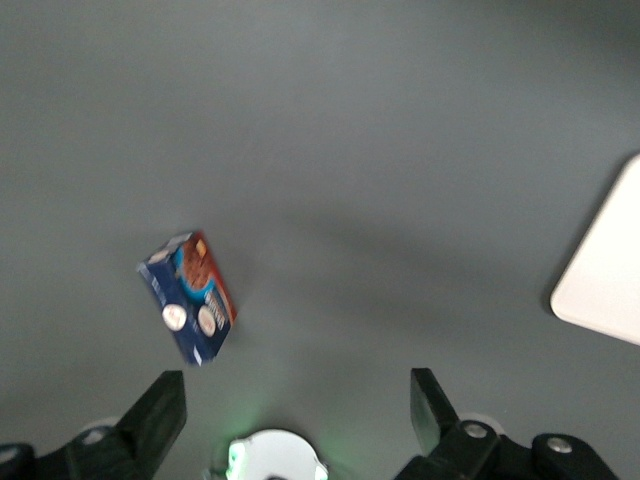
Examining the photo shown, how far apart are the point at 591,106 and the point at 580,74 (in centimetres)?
4.4

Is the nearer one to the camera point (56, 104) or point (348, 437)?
point (56, 104)

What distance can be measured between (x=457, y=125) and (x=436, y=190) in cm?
9.1

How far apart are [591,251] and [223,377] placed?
613mm

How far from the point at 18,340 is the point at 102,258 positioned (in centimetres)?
23.3

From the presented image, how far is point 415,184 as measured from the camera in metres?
0.546

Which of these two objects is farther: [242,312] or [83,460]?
[242,312]

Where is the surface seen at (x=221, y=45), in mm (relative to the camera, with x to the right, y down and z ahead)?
(-130, -256, 494)

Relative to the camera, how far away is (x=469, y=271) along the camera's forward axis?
0.589 metres

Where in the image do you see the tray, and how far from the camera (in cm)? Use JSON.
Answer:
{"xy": [610, 281], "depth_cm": 56.7}

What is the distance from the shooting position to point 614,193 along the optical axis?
0.521 meters

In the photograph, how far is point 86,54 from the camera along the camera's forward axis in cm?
50.5

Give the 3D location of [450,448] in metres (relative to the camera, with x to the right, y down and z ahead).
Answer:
(0.032, 0.051, 0.096)

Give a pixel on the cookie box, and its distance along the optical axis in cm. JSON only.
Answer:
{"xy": [190, 295], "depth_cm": 49.1}

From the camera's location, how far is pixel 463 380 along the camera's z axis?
25.82 inches

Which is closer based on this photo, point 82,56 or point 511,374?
point 82,56

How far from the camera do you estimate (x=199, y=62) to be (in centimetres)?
50.2

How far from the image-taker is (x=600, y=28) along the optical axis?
0.465 meters

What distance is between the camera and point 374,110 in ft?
1.682
